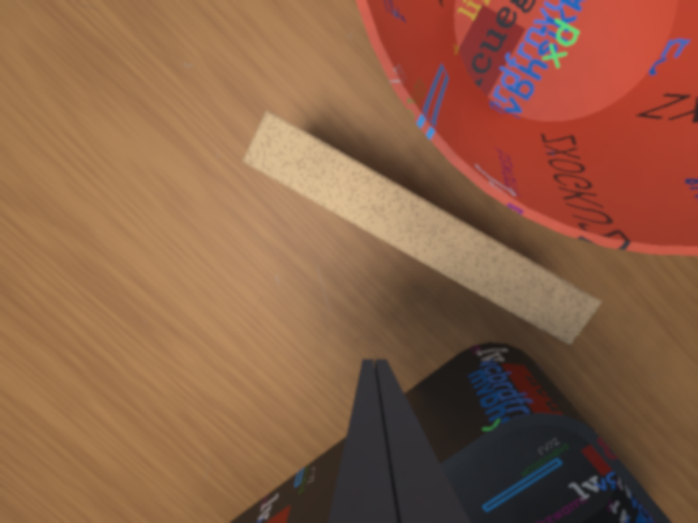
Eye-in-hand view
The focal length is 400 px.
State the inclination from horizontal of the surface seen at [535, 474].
0°

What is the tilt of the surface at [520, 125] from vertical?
28°

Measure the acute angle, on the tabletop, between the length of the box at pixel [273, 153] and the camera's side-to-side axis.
29°

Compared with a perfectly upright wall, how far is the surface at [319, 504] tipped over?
0°

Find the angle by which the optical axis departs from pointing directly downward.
13°

